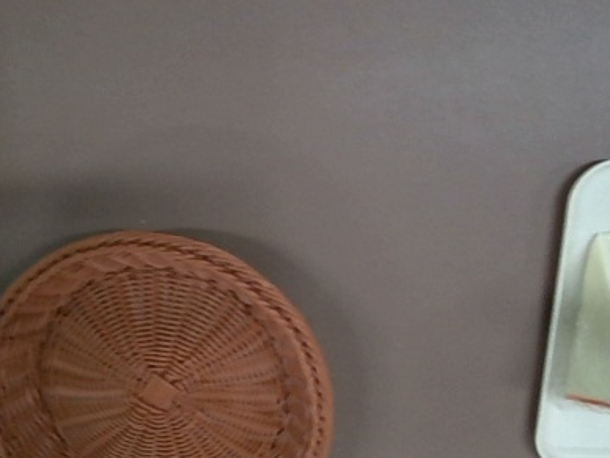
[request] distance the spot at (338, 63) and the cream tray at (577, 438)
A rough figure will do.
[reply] 0.37 metres.
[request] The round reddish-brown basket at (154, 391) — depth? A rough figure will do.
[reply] 0.51 metres.
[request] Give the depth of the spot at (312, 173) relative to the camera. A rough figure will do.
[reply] 0.49 metres.
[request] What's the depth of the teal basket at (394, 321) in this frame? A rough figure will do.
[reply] I can't find the teal basket in this picture.
